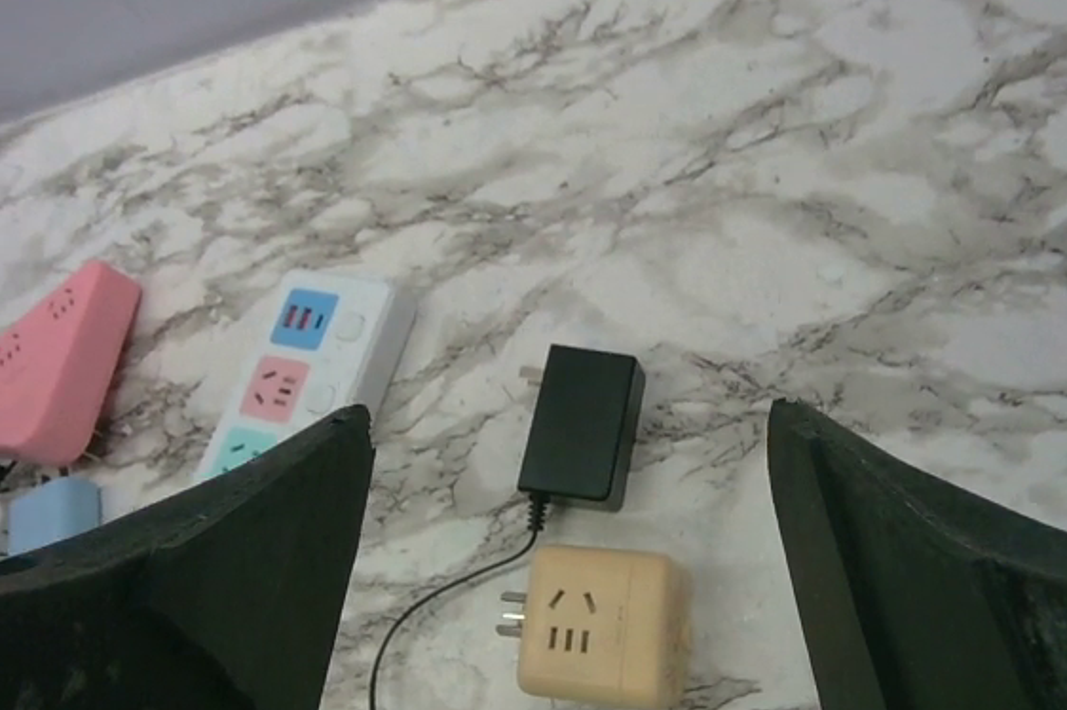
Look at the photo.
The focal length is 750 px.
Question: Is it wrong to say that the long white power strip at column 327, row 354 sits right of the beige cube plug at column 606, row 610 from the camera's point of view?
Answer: yes

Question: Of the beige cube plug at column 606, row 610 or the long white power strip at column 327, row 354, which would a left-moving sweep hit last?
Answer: the long white power strip

